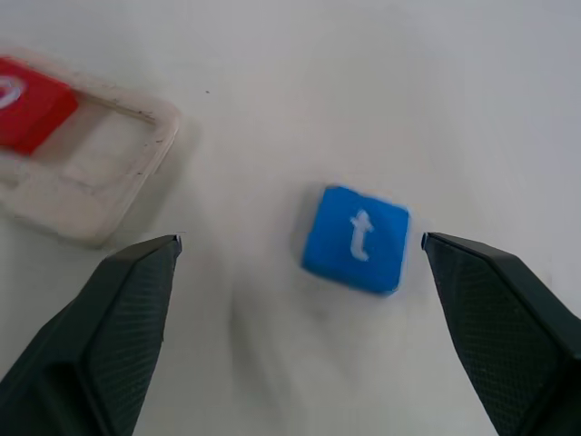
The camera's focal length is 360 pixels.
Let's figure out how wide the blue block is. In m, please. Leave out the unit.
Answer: 0.034
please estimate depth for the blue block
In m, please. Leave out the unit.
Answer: 0.129
